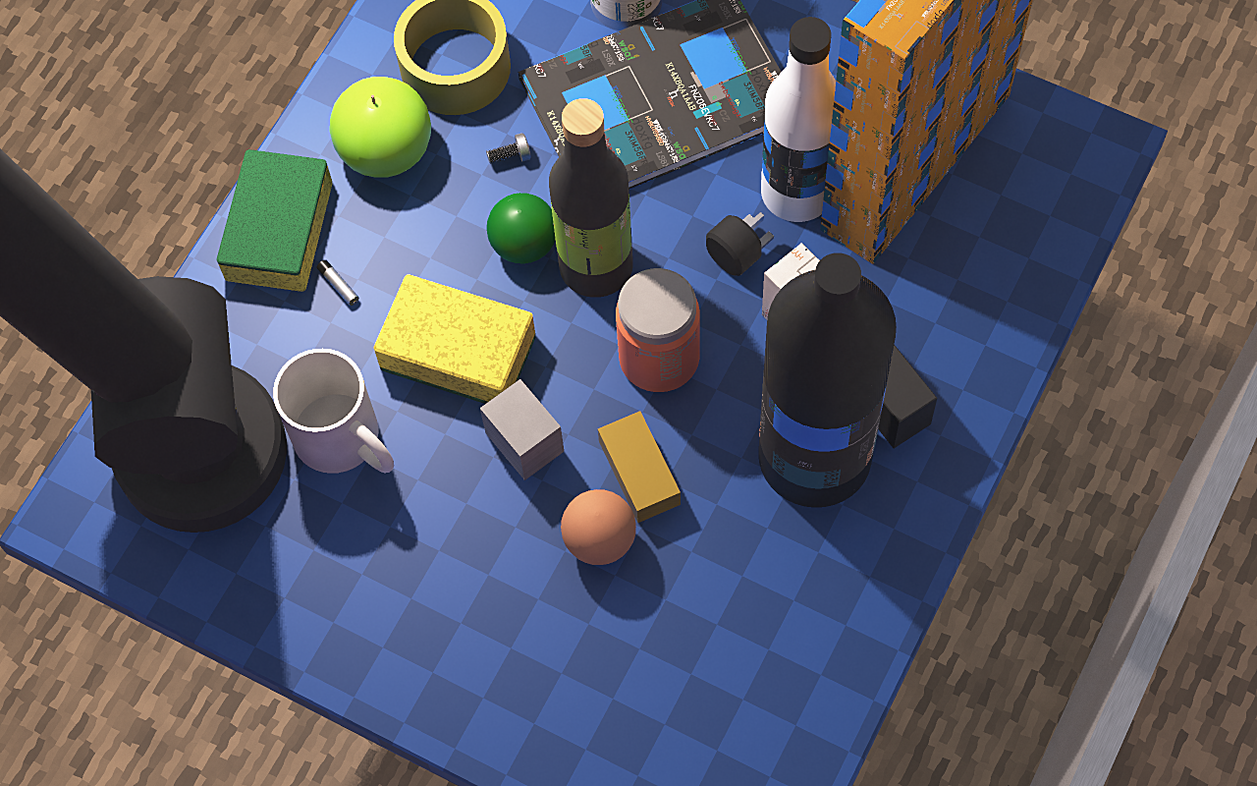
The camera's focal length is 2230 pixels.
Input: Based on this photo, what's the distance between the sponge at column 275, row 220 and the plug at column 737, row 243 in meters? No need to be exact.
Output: 0.4 meters
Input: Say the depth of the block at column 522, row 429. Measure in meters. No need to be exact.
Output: 1.7 meters
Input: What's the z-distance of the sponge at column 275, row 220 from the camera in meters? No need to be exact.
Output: 1.8 meters
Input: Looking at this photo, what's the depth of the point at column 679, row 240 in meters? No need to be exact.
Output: 1.8 meters
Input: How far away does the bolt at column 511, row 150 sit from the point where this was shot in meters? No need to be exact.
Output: 1.8 meters
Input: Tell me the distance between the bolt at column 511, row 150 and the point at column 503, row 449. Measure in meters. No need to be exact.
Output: 0.3 meters
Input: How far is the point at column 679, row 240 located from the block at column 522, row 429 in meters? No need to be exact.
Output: 0.2 meters
